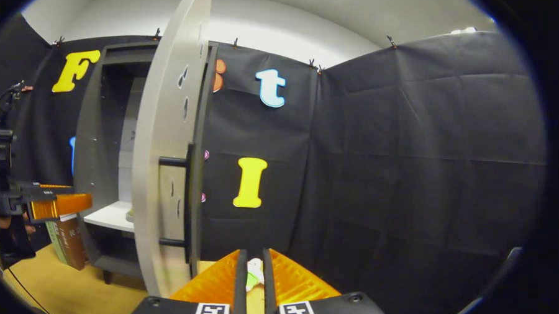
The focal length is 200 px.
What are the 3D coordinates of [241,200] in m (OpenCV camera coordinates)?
(-0.164, 0.215, 0.832)

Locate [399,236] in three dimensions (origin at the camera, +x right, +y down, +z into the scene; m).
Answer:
(0.397, 0.281, 0.509)

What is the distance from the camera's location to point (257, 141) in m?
0.86

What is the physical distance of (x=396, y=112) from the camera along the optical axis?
58.7 centimetres

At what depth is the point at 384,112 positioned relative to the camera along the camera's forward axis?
63.6 cm

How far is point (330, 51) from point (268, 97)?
0.70m

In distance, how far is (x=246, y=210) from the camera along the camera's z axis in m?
0.84

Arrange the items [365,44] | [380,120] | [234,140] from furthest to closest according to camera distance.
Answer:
[365,44] → [234,140] → [380,120]

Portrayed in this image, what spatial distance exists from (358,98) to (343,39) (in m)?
0.92

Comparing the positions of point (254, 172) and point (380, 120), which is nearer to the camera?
point (380, 120)

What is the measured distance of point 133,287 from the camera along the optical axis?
349 millimetres

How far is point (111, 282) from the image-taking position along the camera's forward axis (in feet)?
1.03

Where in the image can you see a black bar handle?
(189, 201)

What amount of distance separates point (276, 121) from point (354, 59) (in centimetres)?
51.0

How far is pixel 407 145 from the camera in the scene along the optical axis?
0.55 meters

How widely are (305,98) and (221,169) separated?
580 mm

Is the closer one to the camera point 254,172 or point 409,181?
point 409,181

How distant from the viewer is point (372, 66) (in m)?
0.67
